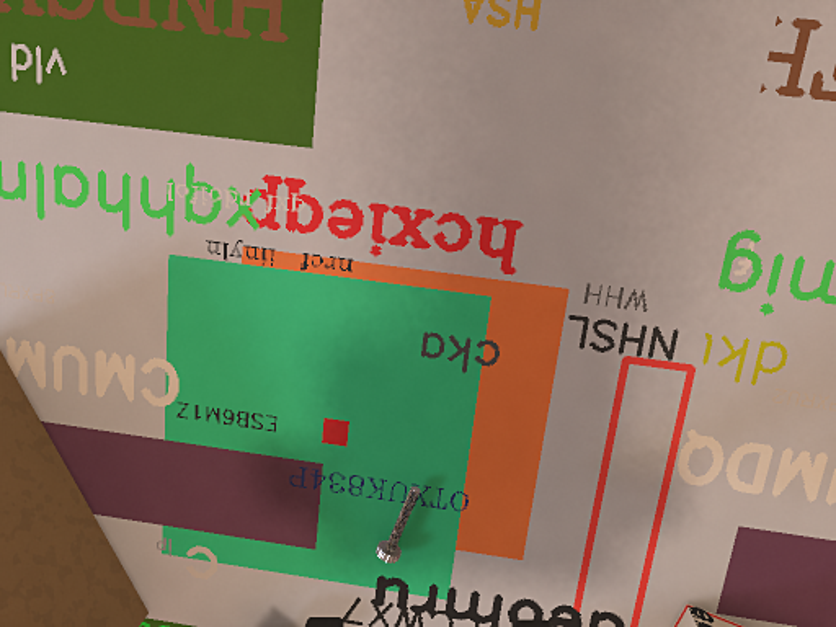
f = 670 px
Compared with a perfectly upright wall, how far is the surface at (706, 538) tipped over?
90 deg.
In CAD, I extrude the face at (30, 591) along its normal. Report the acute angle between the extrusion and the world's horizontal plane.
0 deg.
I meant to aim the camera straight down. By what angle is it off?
14 deg.
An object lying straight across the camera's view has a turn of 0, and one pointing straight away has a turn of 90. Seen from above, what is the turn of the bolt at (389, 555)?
69 deg.
